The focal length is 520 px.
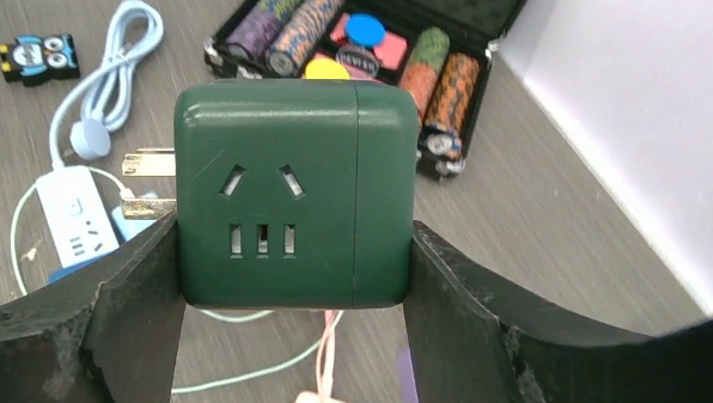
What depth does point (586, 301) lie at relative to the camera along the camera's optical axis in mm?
550

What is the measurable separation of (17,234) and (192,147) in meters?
0.38

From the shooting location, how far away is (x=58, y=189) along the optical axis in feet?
1.34

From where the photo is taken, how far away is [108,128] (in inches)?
18.24

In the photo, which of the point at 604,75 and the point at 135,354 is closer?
the point at 135,354

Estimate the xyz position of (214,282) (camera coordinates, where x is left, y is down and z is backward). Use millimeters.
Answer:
(34, 19, -122)

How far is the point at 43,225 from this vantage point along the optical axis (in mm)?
416

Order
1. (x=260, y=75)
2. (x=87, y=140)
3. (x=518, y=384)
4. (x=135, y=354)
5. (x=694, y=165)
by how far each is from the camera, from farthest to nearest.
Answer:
(x=694, y=165)
(x=260, y=75)
(x=87, y=140)
(x=135, y=354)
(x=518, y=384)

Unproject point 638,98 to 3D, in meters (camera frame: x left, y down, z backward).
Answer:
(-0.314, -0.116, -0.603)

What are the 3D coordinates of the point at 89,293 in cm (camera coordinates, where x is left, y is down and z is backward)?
(4.5, 1.6, -8.4)

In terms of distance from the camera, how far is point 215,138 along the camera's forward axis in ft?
0.38

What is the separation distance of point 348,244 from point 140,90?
46.7 cm

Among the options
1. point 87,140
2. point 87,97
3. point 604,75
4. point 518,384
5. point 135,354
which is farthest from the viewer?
point 604,75

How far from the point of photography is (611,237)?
0.60m

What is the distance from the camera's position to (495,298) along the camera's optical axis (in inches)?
3.57

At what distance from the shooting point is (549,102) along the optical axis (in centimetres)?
68.9

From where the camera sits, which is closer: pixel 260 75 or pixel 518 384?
pixel 518 384

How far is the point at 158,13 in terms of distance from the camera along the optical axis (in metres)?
0.57

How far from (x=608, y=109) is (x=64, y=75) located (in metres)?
0.61

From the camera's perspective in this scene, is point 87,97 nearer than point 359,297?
No

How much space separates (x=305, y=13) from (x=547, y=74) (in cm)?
32.7

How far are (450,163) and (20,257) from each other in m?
0.40

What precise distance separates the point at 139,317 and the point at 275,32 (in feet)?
1.69
